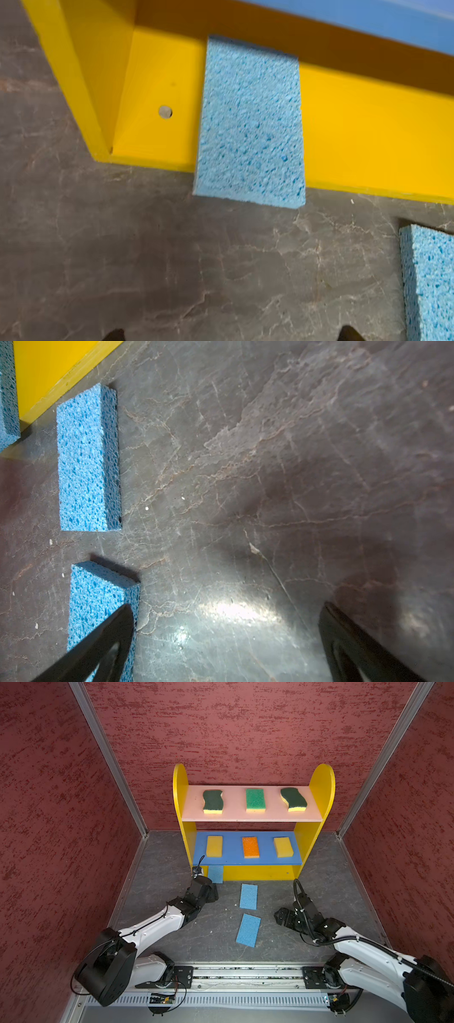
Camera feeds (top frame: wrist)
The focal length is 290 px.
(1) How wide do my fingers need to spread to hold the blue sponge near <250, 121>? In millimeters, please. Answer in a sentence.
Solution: The blue sponge near <250, 121> has a width of 75 mm.
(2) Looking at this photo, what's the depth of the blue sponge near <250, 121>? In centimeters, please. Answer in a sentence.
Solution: The estimated depth of the blue sponge near <250, 121> from the camera is 20.5 cm.
